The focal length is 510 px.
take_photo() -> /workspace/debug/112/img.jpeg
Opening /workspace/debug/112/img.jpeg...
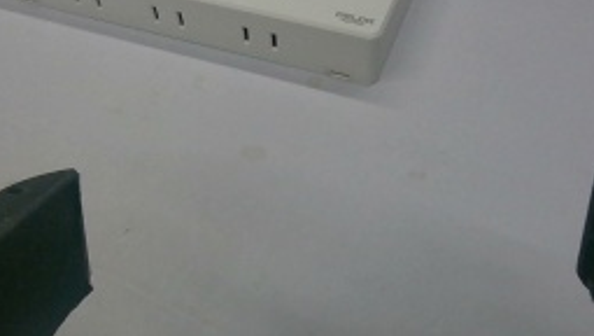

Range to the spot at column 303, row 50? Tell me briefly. Roughly 20.2 cm.
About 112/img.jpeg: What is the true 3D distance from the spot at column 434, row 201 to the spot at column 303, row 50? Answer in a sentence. It comes to 7.9 cm.
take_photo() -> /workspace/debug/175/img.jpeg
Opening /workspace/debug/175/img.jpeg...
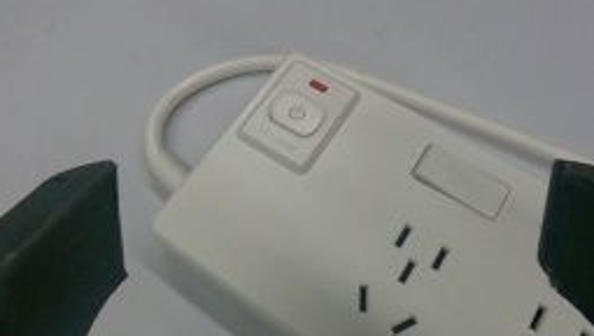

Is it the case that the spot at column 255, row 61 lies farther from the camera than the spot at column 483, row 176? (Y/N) Y
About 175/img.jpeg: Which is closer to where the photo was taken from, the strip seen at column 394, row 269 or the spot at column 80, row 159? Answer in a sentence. The strip seen at column 394, row 269 is closer to the camera.
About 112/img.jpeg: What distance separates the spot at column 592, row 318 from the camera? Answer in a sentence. The depth is 14.6 cm.
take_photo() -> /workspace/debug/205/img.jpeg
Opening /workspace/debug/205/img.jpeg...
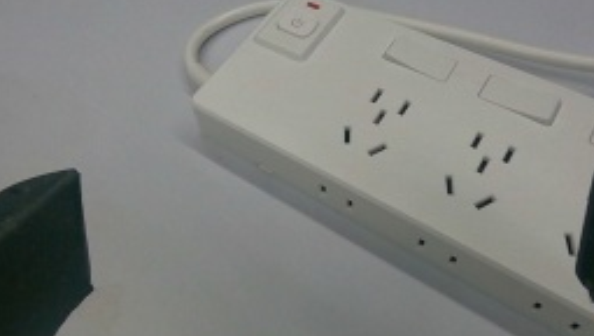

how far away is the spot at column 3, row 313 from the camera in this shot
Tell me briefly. Close to 6.7 cm.
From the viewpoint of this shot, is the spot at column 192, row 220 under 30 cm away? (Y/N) Y
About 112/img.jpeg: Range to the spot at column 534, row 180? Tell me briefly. Depth: 17.4 cm.
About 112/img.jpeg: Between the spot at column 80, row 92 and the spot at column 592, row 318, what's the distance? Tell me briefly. Approximately 19.8 cm.
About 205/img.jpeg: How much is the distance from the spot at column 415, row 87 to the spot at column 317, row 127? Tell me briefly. Close to 4.5 cm.
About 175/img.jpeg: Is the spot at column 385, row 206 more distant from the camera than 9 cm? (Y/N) Y
